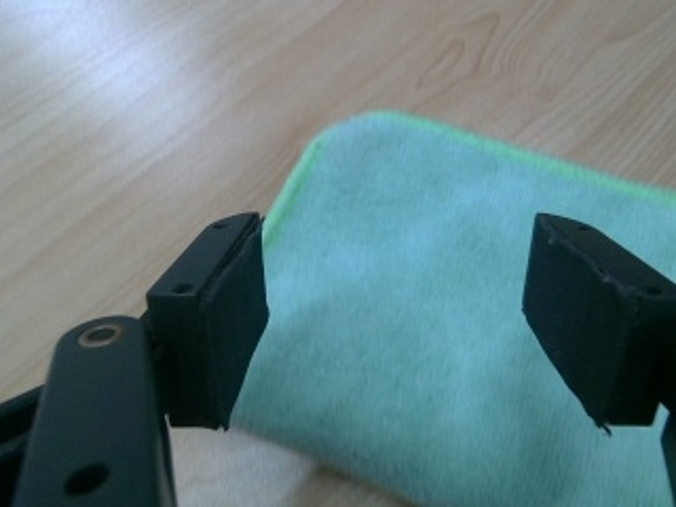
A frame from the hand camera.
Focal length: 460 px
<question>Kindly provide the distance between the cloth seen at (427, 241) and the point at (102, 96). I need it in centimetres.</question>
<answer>About 15.8 centimeters.</answer>
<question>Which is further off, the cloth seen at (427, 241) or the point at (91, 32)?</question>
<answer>The point at (91, 32).</answer>
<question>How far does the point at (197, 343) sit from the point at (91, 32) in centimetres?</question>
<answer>About 21.9 centimeters.</answer>
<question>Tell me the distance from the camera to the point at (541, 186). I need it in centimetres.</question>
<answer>About 16.4 centimeters.</answer>
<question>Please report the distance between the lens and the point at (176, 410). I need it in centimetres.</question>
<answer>About 8.0 centimeters.</answer>
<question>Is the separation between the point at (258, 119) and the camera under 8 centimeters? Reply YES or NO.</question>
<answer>NO.</answer>
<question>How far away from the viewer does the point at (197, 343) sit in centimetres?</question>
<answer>About 7.6 centimeters.</answer>
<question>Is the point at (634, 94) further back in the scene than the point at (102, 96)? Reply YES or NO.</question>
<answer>NO.</answer>
